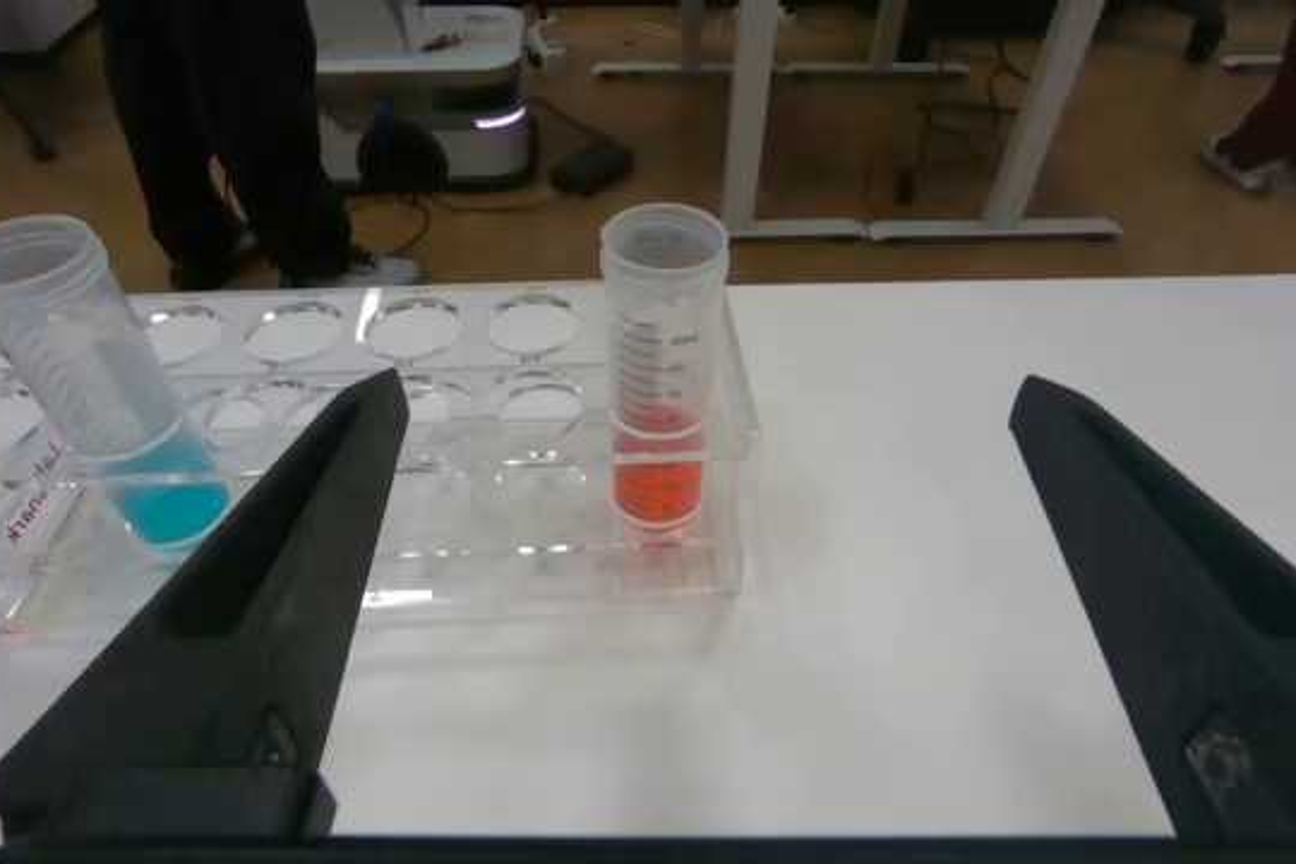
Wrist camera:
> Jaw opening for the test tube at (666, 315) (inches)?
1.0
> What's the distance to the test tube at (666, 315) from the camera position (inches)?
7.0
